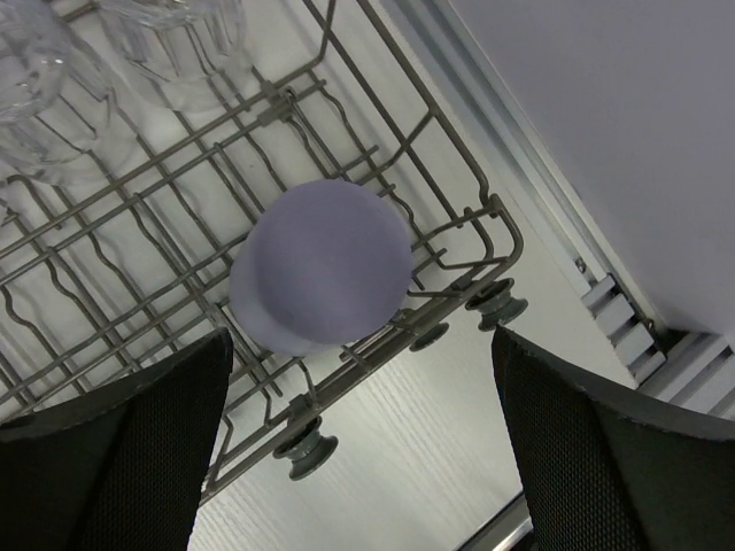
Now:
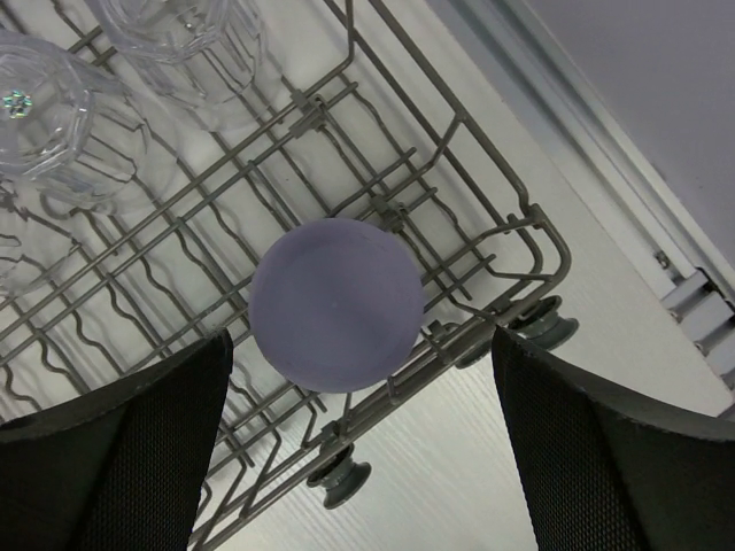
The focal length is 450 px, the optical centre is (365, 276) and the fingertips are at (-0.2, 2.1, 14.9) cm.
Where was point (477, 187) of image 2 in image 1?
[434, 184]
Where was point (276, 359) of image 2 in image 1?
[277, 311]
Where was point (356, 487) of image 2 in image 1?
[323, 458]
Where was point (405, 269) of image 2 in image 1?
[399, 231]
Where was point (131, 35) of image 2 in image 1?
out of view
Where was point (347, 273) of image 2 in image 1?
[346, 231]
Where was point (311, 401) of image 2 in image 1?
[266, 386]
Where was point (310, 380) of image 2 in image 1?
[309, 334]
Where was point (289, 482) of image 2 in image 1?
[256, 455]
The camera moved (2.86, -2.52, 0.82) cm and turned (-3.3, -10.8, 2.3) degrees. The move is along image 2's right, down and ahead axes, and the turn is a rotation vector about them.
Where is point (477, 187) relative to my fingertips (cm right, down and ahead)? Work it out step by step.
Match in image 1: (434, 184)
Lens distortion: small
Corrected for the turn = (434, 184) rotated by (3.3, 10.8, -2.3) degrees = (522, 147)
Shift in x = 522 - 477 = 45 px
Pixels from centre = 522 - 365 = 157 px
Depth = (focal length × move right - pixels from centre × move ahead) / shift = (450 × 2.86 - 157 × 0.82) / 45 = (1287 - 128.74) / 45 = 1158.26 / 45 = 25.7 cm
Right of the camera = (x - centre x) × depth / focal length = (477 - 365) × 25.7 / 450 = 6.4 cm
Down from the camera = (y - centre y) × depth / focal length = (187 - 276) × 25.7 / 450 = -5.1 cm
From the fingertips = (right, down, depth) - fingertips = (6.4, -5.1, 25.7) - (-0.2, 2.1, 14.9) = (6.6, -7.2, 10.8) cm
Would closing now pinch that exact spot? no
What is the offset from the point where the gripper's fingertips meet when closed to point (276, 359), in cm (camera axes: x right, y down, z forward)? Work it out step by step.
Match in image 1: (277, 311)
Lens distortion: small
Corrected for the turn = (277, 311) rotated by (3.3, 10.8, -2.3) degrees = (364, 286)
Shift in x = 364 - 276 = 88 px
Pixels from centre = 364 - 365 = -1 px
Depth = (focal length × move right - pixels from centre × move ahead) / shift = (450 × 2.86 - (-1) × 0.82) / 88 = (1287 - (-0.82)) / 88 = 1287.82 / 88 = 14.6 cm
Right of the camera = (x - centre x) × depth / focal length = (276 - 365) × 14.6 / 450 = -2.9 cm
Down from the camera = (y - centre y) × depth / focal length = (359 - 276) × 14.6 / 450 = 2.7 cm
From the fingertips = (right, down, depth) - fingertips = (-2.9, 2.7, 14.6) - (-0.2, 2.1, 14.9) = (-2.7, 0.6, -0.3) cm
Would closing now pinch that exact spot? maybe
